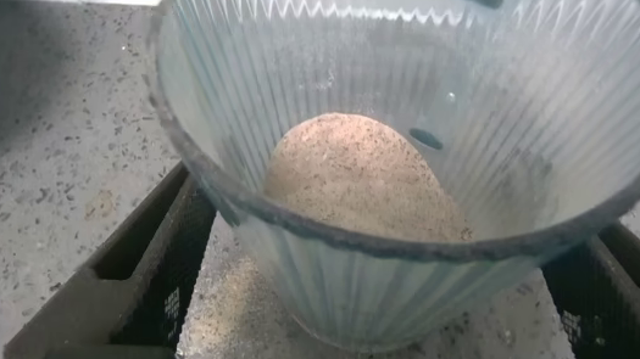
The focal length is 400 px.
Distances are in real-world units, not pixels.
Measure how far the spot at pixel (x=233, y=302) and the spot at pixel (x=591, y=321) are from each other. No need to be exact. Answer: 4 inches
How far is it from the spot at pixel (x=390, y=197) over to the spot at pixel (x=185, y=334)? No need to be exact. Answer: 4 inches
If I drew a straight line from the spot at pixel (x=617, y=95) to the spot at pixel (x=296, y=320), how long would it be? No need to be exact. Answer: 4 inches
